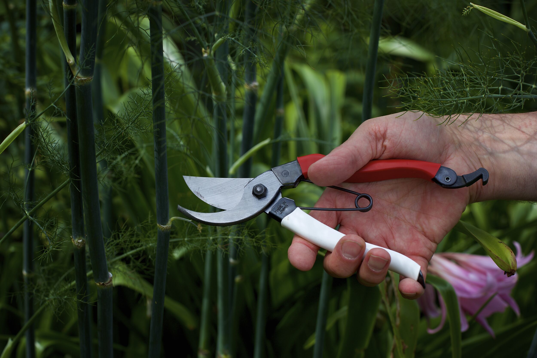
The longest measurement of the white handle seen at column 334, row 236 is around 9.2cm.
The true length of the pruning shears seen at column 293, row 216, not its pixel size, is 20.2cm.
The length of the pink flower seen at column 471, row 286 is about 10.4cm.
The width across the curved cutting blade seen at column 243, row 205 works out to 1.8cm.
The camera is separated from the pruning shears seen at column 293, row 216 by 33.1cm.
